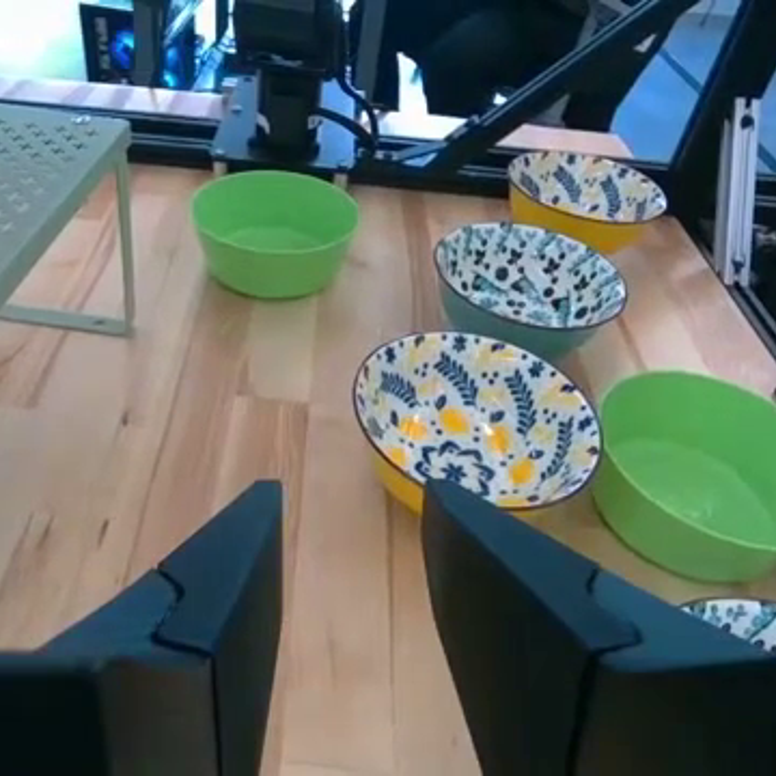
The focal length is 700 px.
[request] Dragging the plain green bowl near (721, 475) to the left in the image: toward the centre or away from the centre?
[reply] toward the centre
[request] Assuming x increases rightward, does the dark floral bowl near (531, 276) have a smaller x-coordinate than the image's centre pixel?
[reply] no
[request] Which half of the picture would contain the part of the plain green bowl near (721, 475), right or left, after a flip that keeps the left and right edges where they are?
[reply] right
